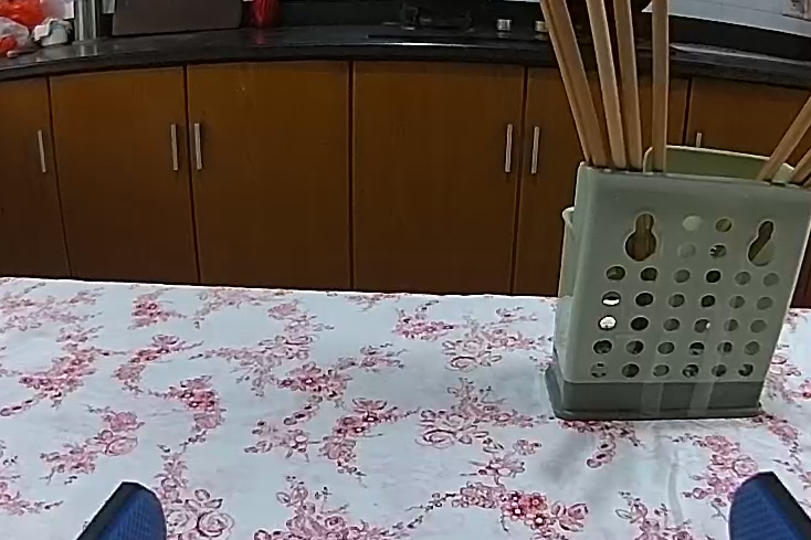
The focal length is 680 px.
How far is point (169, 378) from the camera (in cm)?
38.4
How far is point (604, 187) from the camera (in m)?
0.311
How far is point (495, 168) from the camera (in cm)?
148.7
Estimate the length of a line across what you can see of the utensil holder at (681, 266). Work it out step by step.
True size ~ 15.3 cm
Opposite edges: (670, 418), (698, 148)
Size in pixels = sqrt((698 - 670)**2 + (418 - 148)**2) = 271 px
